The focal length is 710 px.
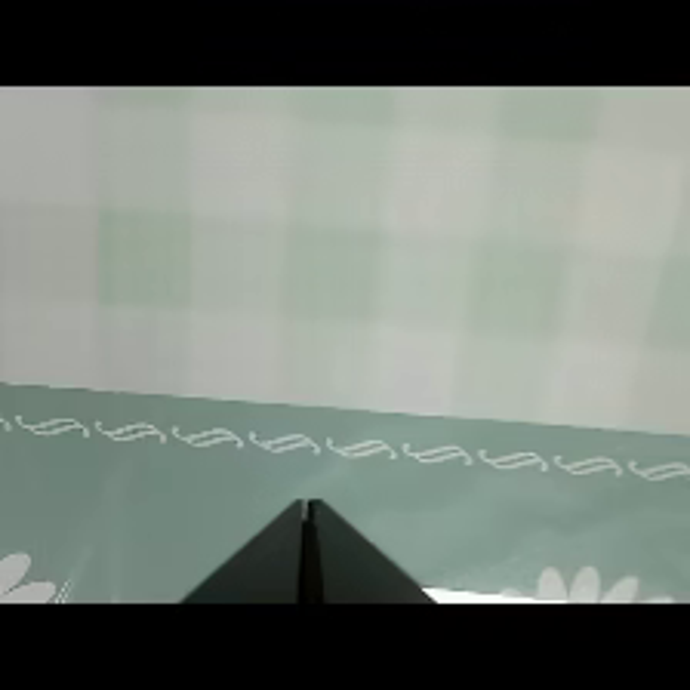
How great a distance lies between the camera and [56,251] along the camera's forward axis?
0.999ft

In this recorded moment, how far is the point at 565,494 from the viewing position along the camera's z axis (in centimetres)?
35.0

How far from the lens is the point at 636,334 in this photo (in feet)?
1.058

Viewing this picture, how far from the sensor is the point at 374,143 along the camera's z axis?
0.957ft

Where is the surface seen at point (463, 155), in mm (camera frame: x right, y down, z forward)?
(68, -95, 294)

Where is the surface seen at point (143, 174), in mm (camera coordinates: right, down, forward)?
(-65, -87, 295)

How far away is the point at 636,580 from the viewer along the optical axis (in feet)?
1.209

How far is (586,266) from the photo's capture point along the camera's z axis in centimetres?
31.1

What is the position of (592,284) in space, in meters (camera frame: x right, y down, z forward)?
(0.130, -0.044, 0.314)

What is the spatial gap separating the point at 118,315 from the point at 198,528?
0.114 meters

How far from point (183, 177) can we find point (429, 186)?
104mm

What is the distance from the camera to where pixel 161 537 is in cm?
35.5

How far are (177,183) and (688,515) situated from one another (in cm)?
29.5

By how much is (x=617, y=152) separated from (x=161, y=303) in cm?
20.3

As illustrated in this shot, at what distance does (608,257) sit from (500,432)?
92mm

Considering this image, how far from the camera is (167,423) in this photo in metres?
0.333

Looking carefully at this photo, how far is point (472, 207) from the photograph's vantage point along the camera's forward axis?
0.991 ft

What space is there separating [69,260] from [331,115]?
127 mm
